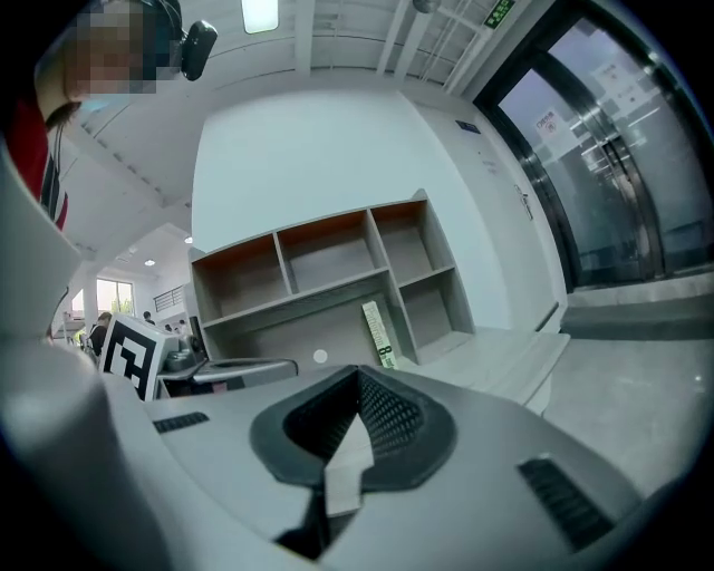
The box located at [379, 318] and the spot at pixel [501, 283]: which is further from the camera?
the spot at pixel [501, 283]

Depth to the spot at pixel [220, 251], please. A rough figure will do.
432 millimeters

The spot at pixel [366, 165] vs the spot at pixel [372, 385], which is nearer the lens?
the spot at pixel [372, 385]

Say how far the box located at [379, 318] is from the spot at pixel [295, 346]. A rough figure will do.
335 millimeters

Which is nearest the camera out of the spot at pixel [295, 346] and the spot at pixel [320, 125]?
the spot at pixel [295, 346]

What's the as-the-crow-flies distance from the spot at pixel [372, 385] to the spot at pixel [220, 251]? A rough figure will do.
574 millimeters

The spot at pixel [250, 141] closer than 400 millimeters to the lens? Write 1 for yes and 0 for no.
0

